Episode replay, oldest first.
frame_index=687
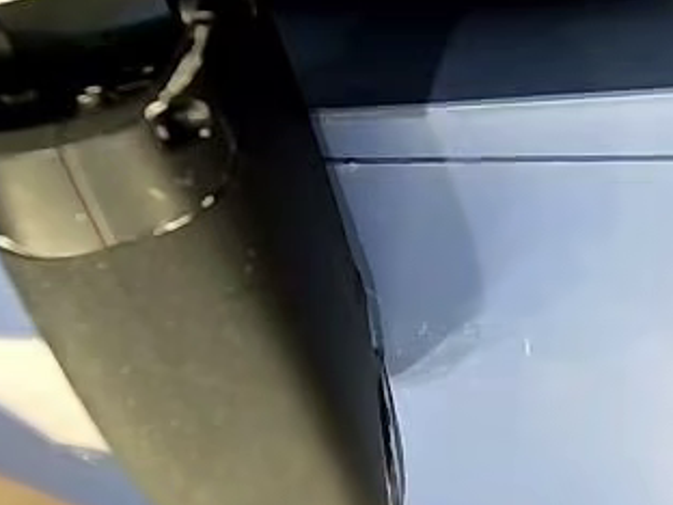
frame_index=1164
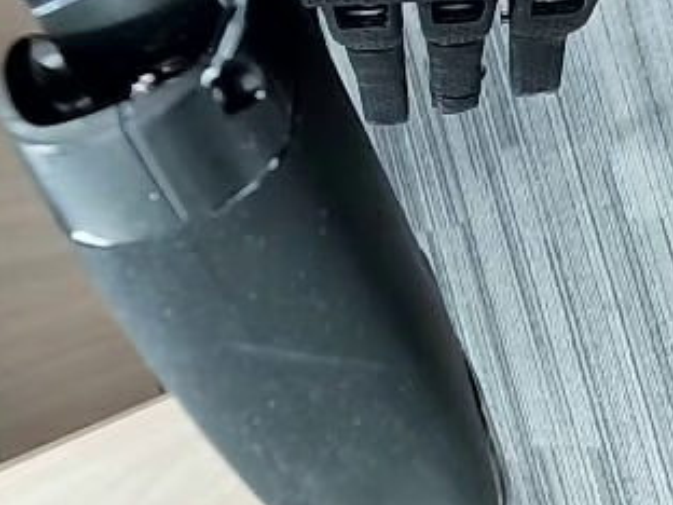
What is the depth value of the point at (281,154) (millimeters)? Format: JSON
{"estimate_mm": 65}
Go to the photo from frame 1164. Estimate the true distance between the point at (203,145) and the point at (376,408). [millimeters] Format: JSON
{"estimate_mm": 38}
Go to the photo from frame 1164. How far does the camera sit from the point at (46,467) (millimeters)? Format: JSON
{"estimate_mm": 524}
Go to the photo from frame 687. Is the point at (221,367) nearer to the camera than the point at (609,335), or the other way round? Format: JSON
{"estimate": "point at (221,367)"}
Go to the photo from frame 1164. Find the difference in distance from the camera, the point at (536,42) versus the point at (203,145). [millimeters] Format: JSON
{"estimate_mm": 75}
